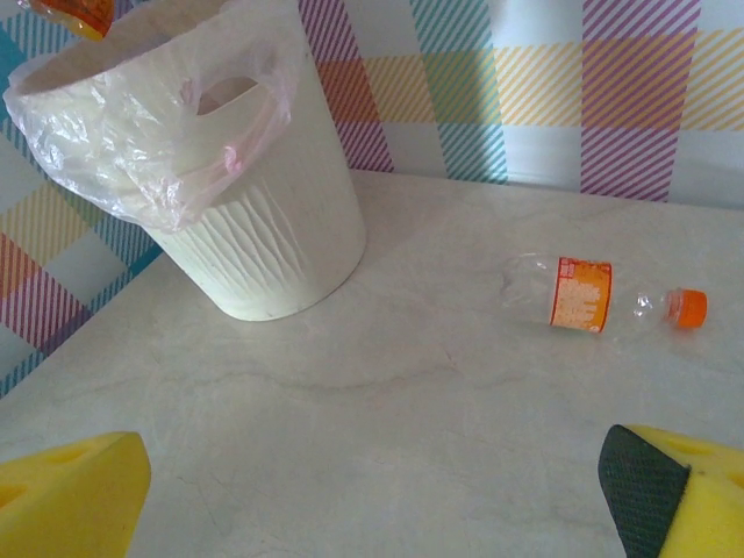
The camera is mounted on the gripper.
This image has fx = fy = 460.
The orange label located at (585, 281) is the destination. Which way should the bag located at (112, 113) be pushed: left or right? Return JSON.
Answer:
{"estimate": "right"}
Retreating from the bag located at (112, 113): gripper down or up in the image? Return JSON.
Answer:
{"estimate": "down"}
The orange label located at (585, 281) stays where it is. Does the bag located at (112, 113) need to move up or down in the image to get there? Return JSON.
Answer:
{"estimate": "down"}
